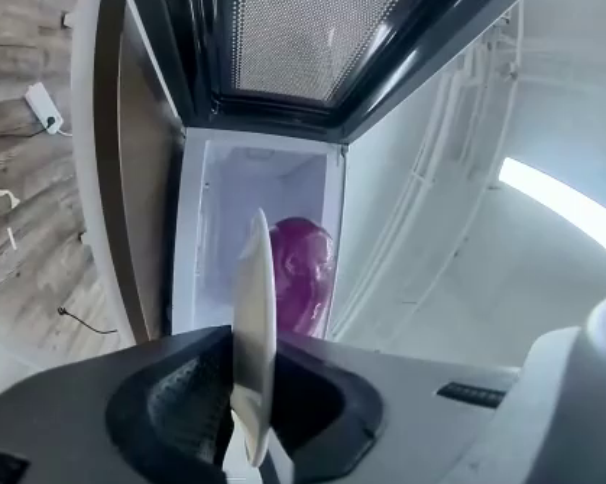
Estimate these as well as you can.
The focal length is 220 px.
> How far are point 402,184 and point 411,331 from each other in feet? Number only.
7.4
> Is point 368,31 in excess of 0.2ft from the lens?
Yes
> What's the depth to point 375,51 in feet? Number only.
0.5
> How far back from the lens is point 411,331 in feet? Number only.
11.1
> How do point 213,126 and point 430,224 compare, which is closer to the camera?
point 213,126
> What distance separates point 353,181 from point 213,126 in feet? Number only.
8.1
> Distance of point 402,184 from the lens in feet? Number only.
8.7
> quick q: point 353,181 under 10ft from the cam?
Yes
